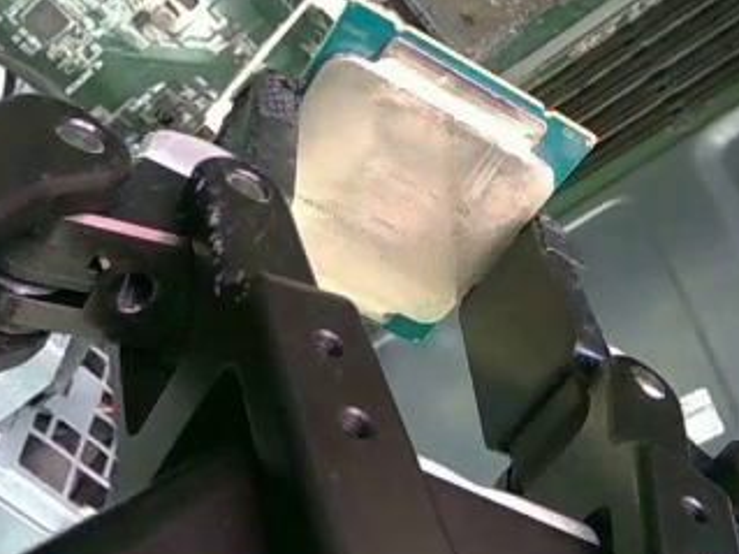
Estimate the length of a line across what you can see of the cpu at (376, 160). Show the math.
Actual size ≈ 4.0 cm
Edge pixels: (298, 111), (508, 243)
Size in the image = √((508 - 298)² + (243 - 111)²) = 248 px
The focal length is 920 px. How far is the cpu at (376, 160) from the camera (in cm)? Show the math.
Distance = focal length × actual size / size in the image = 920 × 4.0 / 248 = 14.8 cm
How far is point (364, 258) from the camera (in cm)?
15.3
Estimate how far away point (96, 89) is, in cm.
30.3
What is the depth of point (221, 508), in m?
0.074
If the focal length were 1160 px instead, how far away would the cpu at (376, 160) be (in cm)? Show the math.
Distance = focal length × actual size / size in the image = 1160 × 4.0 / 248 = 18.7 cm
